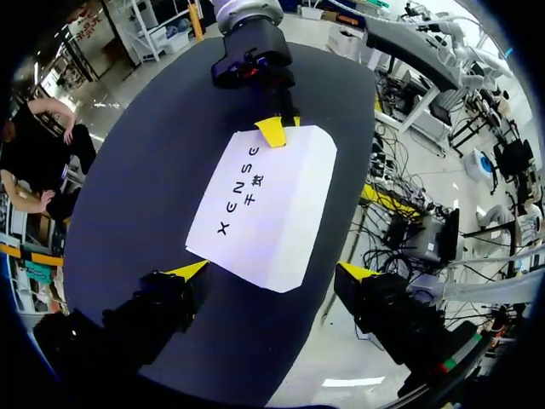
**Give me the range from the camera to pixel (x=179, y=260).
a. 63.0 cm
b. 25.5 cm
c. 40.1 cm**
b

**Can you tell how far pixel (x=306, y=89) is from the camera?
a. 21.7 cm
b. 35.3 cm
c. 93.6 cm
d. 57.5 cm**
b

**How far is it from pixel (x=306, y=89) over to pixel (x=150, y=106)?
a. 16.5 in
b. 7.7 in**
a

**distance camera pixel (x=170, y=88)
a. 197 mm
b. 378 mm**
b

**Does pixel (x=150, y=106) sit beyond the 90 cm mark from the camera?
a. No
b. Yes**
a

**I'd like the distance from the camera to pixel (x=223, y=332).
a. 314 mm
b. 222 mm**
b

